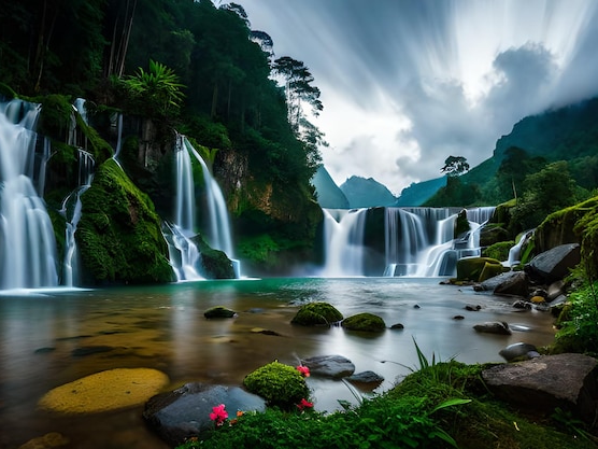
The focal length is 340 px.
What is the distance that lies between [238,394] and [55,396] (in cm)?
173

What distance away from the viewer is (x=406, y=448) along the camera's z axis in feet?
5.48

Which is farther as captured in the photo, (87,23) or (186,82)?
(186,82)

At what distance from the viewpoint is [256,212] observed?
31.0 metres

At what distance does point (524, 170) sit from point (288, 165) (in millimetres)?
33122

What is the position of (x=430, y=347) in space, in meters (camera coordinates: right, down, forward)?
(2.16, 2.01, 5.45)

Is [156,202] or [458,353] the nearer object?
[458,353]

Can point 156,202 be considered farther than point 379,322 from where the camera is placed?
Yes

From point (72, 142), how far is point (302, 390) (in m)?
19.0

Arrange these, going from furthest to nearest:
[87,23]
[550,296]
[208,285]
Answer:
[87,23]
[208,285]
[550,296]

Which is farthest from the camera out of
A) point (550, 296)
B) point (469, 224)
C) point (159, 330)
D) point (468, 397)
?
point (469, 224)

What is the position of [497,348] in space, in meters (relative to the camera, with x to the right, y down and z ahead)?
(3.08, 1.92, 5.13)

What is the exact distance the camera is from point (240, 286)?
57.0 feet

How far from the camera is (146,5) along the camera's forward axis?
2797 centimetres

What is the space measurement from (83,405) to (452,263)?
28.2 meters

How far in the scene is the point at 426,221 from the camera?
1370 inches

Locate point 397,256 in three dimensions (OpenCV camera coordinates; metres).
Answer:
(10.39, 3.40, 35.11)

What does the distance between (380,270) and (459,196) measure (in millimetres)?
30472

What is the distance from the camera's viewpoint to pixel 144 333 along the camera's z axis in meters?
6.06

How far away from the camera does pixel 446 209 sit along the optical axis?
35.0 metres

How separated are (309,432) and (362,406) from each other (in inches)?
16.1

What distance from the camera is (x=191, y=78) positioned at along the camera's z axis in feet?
105

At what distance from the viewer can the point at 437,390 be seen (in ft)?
7.14
